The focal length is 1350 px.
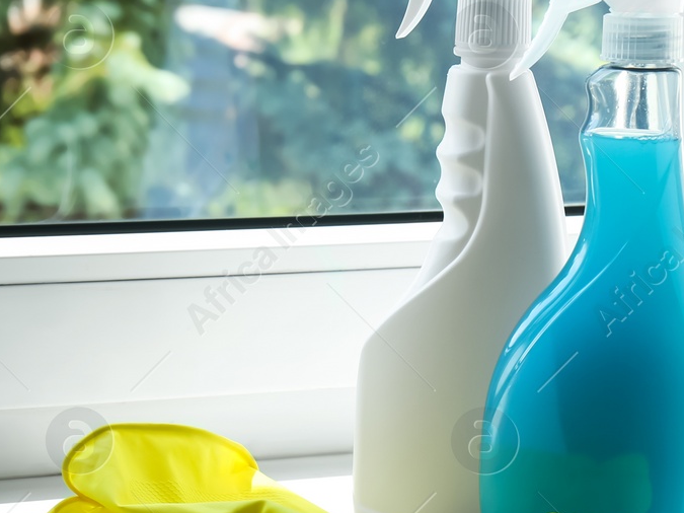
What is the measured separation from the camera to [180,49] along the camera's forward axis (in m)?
0.79

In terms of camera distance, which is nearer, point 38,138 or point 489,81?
point 489,81

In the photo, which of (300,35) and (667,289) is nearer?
(667,289)

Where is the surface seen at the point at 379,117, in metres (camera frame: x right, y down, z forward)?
(0.02, -0.09, 0.83)

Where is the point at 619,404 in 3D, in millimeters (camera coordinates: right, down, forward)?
(115, 61, 568)

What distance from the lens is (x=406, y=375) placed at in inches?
24.4

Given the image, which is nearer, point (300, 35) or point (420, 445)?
point (420, 445)

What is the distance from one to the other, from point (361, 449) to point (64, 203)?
0.82 ft

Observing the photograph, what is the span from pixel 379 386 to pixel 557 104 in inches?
11.9

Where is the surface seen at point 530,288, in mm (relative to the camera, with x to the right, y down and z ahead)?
(86, 15, 623)

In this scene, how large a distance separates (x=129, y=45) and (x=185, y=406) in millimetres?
211

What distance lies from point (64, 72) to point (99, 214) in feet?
0.28

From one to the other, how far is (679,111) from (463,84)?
0.10m

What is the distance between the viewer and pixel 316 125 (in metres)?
0.82

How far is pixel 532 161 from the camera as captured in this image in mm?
618

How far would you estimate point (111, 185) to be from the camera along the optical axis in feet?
2.58

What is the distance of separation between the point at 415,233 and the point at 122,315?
0.19m

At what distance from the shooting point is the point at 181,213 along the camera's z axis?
2.63 ft

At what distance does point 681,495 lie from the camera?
1.92ft

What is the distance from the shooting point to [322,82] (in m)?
0.81

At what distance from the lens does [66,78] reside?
766 mm
